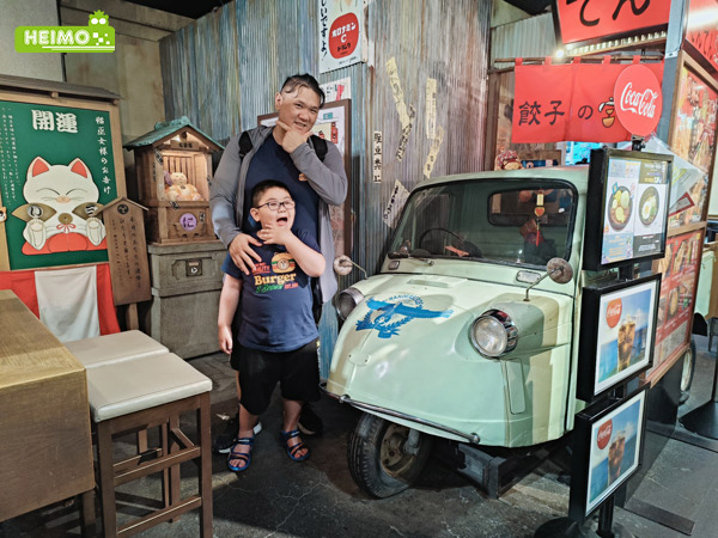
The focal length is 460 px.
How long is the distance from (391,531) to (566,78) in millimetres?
3458

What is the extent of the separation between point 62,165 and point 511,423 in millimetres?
4035

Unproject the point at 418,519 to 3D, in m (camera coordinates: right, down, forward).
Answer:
(0.30, 1.27, 2.34)

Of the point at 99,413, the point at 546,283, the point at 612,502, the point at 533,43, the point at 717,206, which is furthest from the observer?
the point at 717,206

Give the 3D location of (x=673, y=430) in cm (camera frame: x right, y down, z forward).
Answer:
(221, 114, 325)

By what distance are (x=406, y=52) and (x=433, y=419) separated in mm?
2886

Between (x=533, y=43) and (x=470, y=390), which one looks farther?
(x=533, y=43)

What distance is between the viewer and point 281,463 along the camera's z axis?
112 inches

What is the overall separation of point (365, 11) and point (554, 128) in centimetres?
175

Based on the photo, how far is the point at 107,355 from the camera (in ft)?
7.10

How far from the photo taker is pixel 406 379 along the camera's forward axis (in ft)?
7.04

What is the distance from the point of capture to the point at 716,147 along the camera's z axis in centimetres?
337

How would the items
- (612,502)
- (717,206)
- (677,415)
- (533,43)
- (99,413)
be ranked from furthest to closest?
(717,206)
(533,43)
(677,415)
(612,502)
(99,413)

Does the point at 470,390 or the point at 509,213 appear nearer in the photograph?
the point at 470,390

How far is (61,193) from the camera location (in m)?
3.94

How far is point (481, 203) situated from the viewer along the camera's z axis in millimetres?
3010

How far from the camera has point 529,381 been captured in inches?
86.3

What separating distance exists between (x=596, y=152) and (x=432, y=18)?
9.24 feet

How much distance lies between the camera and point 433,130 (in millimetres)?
4070

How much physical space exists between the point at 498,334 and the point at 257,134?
5.50 feet

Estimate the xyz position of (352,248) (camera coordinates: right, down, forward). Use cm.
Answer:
(-5, -16, 360)

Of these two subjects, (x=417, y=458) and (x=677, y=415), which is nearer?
(x=417, y=458)

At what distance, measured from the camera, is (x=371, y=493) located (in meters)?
2.42
